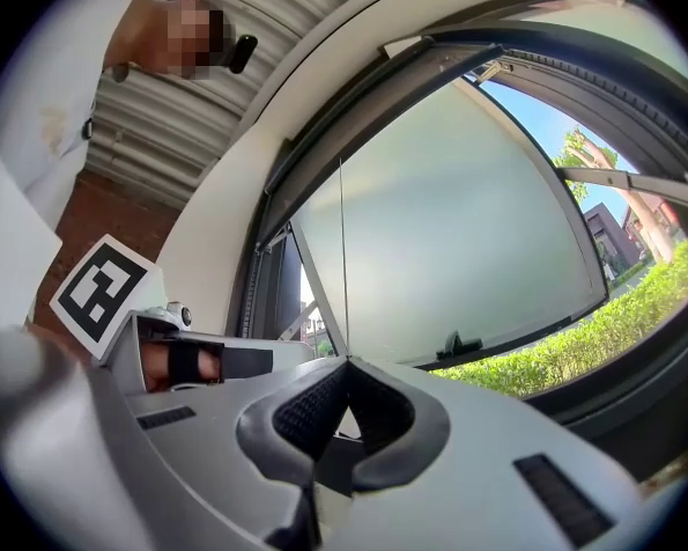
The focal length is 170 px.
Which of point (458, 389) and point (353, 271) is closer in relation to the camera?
point (458, 389)

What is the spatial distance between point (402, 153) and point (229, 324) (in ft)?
2.345

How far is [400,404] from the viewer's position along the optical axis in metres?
0.060

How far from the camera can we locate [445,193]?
389 millimetres

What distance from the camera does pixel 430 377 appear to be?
0.072 meters

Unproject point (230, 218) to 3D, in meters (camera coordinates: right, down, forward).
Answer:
(-0.426, -0.211, 0.575)

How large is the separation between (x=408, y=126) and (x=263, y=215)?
1.968ft

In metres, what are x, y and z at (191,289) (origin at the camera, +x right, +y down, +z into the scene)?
(-0.429, 0.042, 0.405)

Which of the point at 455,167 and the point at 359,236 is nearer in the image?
the point at 455,167

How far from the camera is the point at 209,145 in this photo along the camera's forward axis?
1.110 metres

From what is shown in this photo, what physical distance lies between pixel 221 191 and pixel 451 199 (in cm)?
79.5

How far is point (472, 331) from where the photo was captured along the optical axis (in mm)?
360

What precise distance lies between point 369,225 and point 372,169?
0.615 feet

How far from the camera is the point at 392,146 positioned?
46.0 centimetres

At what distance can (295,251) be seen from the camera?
0.692 meters

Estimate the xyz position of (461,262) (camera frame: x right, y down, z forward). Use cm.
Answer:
(29.1, -3.2, 37.9)

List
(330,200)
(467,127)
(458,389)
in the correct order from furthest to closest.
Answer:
(330,200) → (467,127) → (458,389)

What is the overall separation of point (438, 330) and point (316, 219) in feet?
1.876

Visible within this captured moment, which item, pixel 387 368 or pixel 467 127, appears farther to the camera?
pixel 467 127

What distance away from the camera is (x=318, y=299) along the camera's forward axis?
0.637 meters

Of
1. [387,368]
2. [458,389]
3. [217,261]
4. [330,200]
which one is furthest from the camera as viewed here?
[330,200]

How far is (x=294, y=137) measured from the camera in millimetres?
1017

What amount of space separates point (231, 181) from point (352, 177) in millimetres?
518
